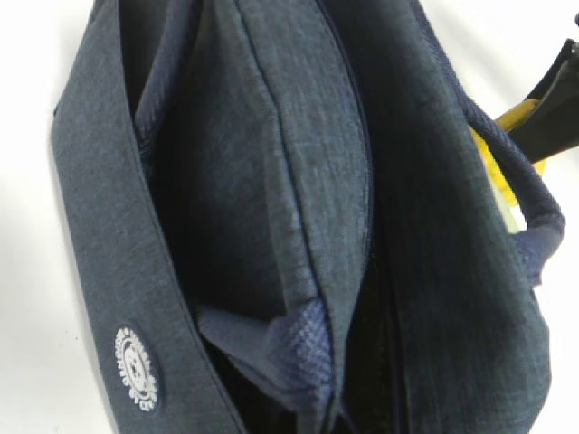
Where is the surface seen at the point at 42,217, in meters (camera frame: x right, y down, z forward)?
(-0.151, 0.009, 0.274)

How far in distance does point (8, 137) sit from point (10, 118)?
1.4cm

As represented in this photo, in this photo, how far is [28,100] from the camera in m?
0.294

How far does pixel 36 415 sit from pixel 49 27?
0.820 feet

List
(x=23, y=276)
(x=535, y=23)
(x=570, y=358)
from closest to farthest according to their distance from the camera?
(x=23, y=276) → (x=570, y=358) → (x=535, y=23)

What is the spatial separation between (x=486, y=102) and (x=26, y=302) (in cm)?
42.7

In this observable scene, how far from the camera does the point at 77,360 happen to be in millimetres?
256

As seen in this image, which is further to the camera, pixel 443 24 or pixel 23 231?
pixel 443 24

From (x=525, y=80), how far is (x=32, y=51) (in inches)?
18.07

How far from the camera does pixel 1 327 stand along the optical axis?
24.9cm

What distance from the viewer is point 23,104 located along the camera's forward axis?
292 millimetres

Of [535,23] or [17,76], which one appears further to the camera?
[535,23]

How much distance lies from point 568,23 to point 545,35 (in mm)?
64

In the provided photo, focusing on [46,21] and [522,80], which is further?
[522,80]

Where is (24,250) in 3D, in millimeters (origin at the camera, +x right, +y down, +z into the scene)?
(-156, 28, 265)

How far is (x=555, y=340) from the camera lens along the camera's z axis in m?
0.375

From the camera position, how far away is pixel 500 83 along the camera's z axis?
463 mm

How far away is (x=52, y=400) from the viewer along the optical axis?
0.806 ft

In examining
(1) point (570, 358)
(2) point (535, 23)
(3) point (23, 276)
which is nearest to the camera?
(3) point (23, 276)

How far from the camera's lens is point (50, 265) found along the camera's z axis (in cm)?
26.7

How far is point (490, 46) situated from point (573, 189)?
170 mm

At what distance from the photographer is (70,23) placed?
32.0cm

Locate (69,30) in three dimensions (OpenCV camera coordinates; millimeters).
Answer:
(-156, -122, 318)
